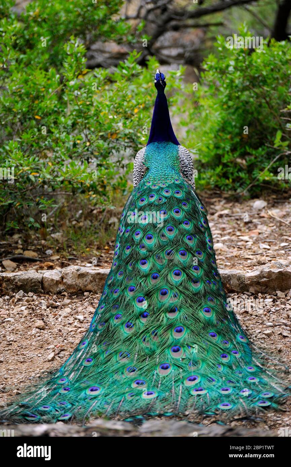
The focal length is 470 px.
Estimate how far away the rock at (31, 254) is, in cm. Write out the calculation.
Opposite edges: (23, 252), (38, 255)
Actual size ≈ 19.3 cm
Size in the image = √((38 - 23)² + (255 - 252)²) = 15 px
Depth = focal length · actual size / size in the image = 470 · 19.3 / 15 = 604.7 cm
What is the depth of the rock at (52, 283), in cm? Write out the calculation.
Opposite edges: (54, 269), (54, 294)
Actual size ≈ 27.6 cm
Size in the image = 294 - 269 = 25 px
Depth = focal length · actual size / size in the image = 470 · 27.6 / 25 = 518.9 cm
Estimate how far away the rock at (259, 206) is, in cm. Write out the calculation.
Opposite edges: (252, 205), (267, 205)
Actual size ≈ 23.2 cm
Size in the image = 267 - 252 = 15 px
Depth = focal length · actual size / size in the image = 470 · 23.2 / 15 = 726.9 cm
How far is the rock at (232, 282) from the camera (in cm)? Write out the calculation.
Opposite edges: (219, 272), (246, 272)
Actual size ≈ 28.7 cm
Size in the image = 246 - 219 = 27 px
Depth = focal length · actual size / size in the image = 470 · 28.7 / 27 = 499.6 cm
